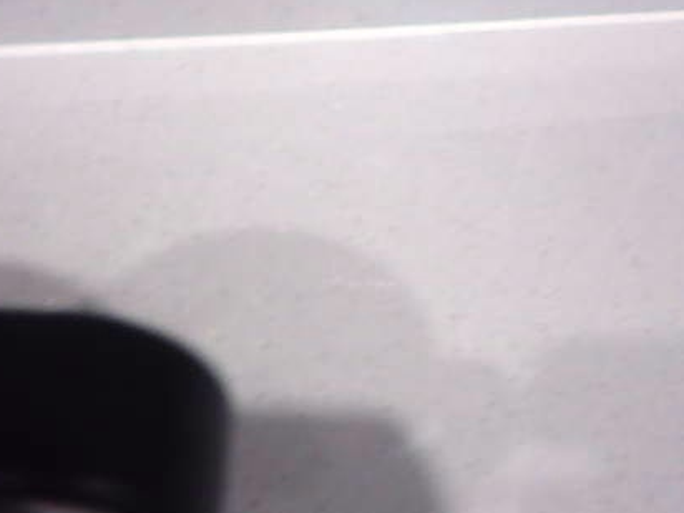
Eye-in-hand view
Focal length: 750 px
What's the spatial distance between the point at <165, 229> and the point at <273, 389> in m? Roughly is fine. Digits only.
0.06
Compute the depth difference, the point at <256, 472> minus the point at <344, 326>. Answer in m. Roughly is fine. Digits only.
-0.03
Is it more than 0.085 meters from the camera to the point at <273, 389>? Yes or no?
Yes
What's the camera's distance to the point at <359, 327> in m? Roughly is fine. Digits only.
0.20
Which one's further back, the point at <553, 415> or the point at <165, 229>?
point at <165, 229>
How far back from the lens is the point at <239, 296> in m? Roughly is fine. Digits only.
0.20
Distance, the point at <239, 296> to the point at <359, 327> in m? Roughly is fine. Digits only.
0.03
